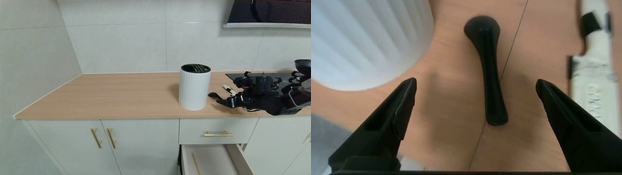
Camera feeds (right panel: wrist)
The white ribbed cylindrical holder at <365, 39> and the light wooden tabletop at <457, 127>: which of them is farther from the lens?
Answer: the light wooden tabletop
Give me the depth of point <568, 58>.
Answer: 21.0 centimetres
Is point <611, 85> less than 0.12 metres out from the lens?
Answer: no
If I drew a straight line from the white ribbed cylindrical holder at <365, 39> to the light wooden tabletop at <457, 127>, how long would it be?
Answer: 12.0 centimetres
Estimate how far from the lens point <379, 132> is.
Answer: 7.1 centimetres
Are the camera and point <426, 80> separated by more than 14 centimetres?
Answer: yes
